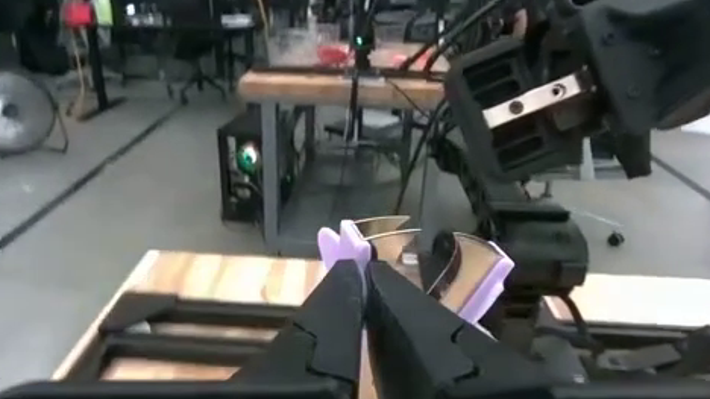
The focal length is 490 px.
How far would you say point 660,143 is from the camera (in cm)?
381.2

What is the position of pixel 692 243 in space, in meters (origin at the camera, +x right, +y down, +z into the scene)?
(1.579, 0.206, 2.405)

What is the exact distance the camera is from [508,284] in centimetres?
39.5

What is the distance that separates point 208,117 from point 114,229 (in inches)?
75.86

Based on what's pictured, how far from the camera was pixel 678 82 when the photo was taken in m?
0.209

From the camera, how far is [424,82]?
1652 mm

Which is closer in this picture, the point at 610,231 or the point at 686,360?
the point at 686,360

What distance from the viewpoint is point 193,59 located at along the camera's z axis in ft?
14.133

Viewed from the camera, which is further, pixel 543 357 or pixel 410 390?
pixel 543 357

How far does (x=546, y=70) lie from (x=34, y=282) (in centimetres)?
218.1

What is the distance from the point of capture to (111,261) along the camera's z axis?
2046 mm

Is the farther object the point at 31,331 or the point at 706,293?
the point at 31,331

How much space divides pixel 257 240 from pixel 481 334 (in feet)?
7.306

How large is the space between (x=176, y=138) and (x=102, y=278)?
1.783m

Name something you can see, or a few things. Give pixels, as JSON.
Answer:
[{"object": "lilac staple remover", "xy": [345, 240]}]

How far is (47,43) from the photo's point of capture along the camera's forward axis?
426.0 cm

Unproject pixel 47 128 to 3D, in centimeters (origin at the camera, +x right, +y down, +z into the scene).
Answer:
(-201.3, -46.7, 306.2)

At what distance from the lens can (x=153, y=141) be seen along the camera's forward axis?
343.7 centimetres
